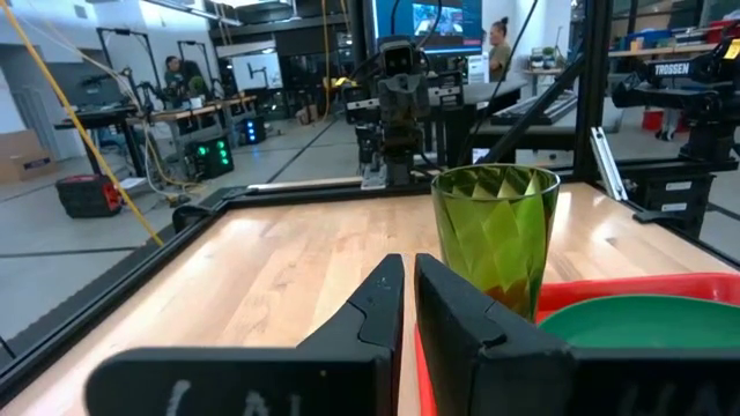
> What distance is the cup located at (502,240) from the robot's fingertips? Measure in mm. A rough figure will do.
159mm.
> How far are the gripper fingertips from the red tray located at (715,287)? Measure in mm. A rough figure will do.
408mm.
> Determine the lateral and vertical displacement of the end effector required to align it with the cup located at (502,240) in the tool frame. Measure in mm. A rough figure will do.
Right 75mm; down 48mm.
